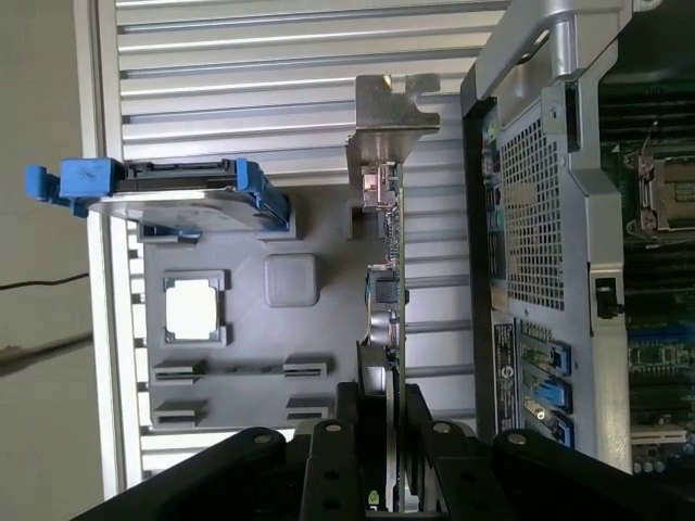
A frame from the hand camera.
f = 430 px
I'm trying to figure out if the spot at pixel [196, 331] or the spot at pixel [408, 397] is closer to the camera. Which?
The spot at pixel [408, 397]
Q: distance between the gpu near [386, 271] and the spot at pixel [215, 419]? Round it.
11 inches
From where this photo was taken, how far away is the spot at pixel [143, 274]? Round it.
15 inches
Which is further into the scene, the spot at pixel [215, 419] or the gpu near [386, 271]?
The spot at pixel [215, 419]
